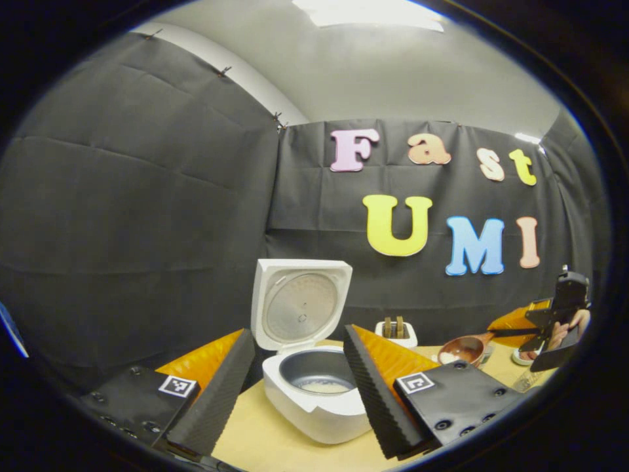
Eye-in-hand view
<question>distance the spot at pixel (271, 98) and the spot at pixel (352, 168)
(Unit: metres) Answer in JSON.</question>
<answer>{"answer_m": 2.076}</answer>
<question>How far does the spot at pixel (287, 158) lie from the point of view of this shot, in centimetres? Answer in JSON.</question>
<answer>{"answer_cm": 127.8}</answer>
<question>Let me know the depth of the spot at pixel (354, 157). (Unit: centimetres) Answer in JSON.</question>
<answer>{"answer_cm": 115.4}</answer>
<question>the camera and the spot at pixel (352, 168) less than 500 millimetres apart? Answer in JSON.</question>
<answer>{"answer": false}</answer>
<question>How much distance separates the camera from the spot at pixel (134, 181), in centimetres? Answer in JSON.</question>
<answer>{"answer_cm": 46.7}</answer>
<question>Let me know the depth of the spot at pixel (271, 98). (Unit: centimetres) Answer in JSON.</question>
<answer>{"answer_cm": 216.8}</answer>
